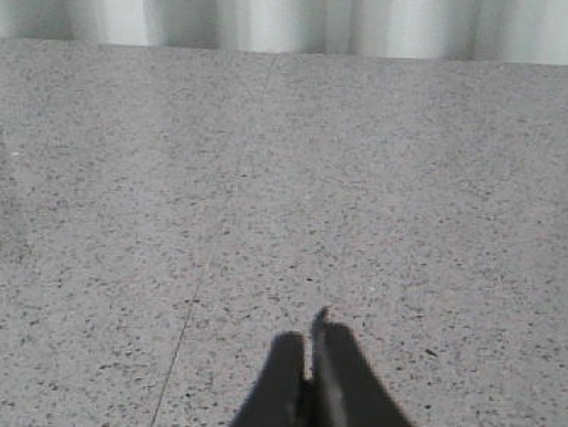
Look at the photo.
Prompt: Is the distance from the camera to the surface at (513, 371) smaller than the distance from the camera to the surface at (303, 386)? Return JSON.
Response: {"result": false}

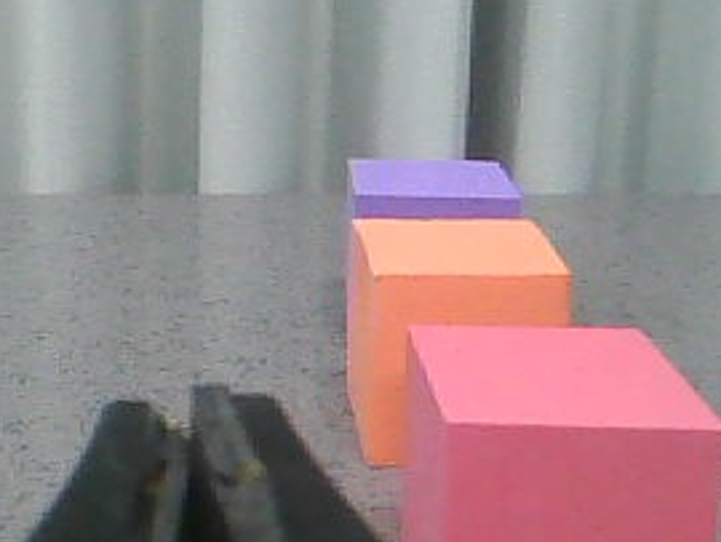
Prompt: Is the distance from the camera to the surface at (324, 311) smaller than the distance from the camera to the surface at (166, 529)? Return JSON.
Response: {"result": false}

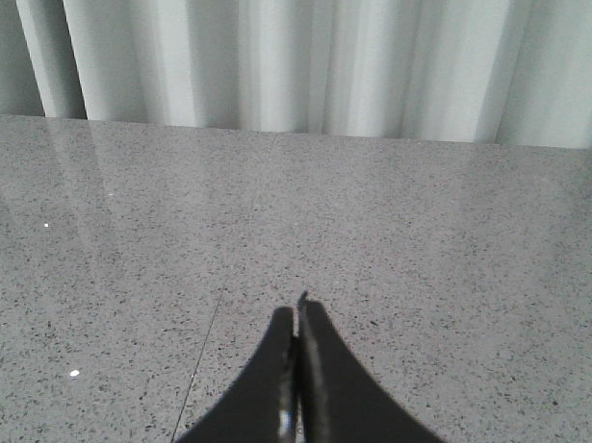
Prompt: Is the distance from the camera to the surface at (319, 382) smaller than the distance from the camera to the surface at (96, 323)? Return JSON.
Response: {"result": true}

